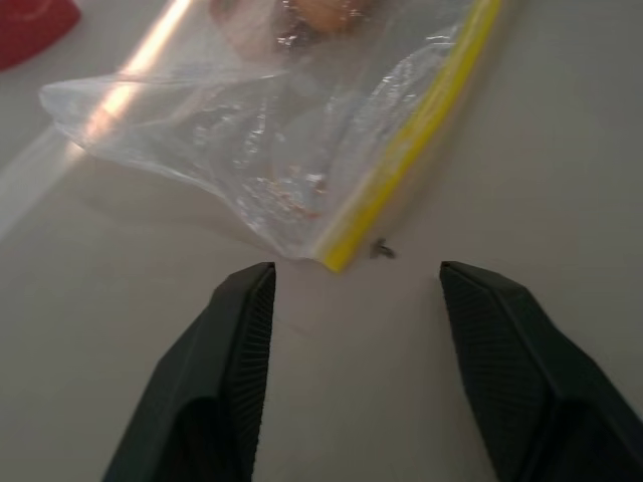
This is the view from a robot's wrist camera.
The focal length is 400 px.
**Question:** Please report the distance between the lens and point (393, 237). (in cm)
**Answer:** 12 cm

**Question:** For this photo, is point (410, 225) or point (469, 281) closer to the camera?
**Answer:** point (469, 281)

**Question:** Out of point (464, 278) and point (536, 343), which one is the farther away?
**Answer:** point (464, 278)

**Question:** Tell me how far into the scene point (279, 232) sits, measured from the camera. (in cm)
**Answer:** 13 cm

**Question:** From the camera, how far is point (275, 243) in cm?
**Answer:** 13 cm

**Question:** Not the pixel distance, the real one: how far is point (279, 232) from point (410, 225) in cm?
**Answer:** 4 cm

